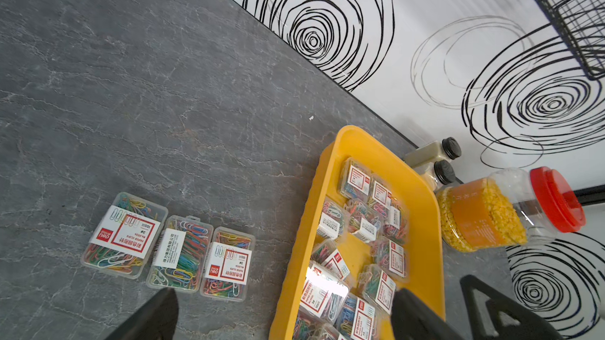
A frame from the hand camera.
How far away from the fingertips is the shallow yellow plastic tray at (353, 143)?
I estimate 36.1cm.
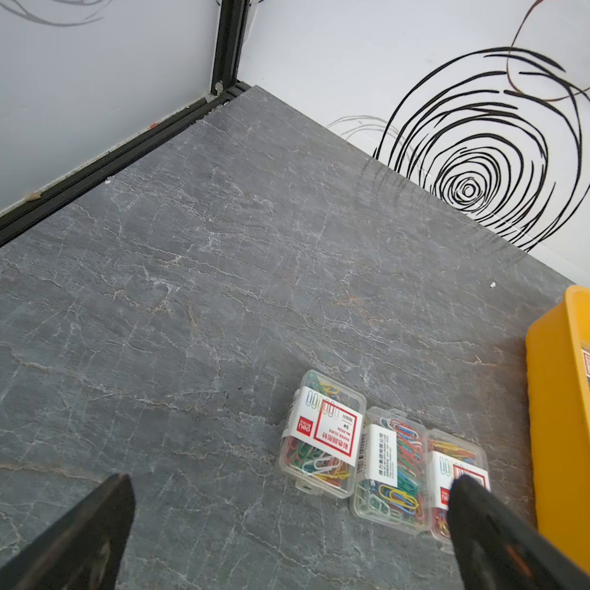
How far away from the fingertips is the shallow yellow plastic tray at (577, 523)?
I estimate 25.5cm.
